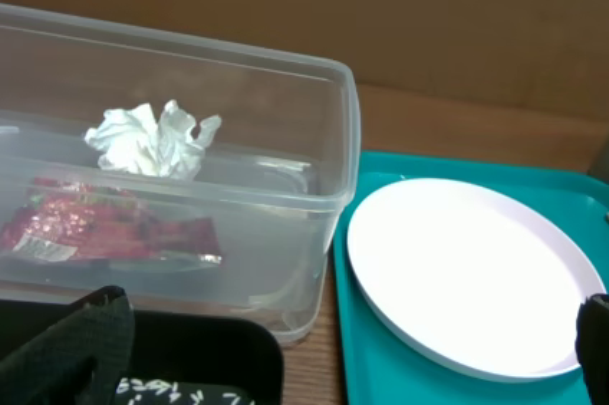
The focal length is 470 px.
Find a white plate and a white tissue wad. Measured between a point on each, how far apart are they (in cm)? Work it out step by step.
White plate: pixel (476, 276), depth ≈ 33.8 cm
White tissue wad: pixel (152, 148), depth ≈ 32.6 cm
Offset across the image ≈ 24.7 cm
Depth offset = 33.8 - 32.6 = 1.2 cm
Straight-line distance = √(offset across the image² + depth offset²) = √(24.7² + 1.2²) = 24.7 cm
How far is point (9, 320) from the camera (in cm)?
21.5
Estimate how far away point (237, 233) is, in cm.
23.9
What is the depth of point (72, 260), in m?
0.263
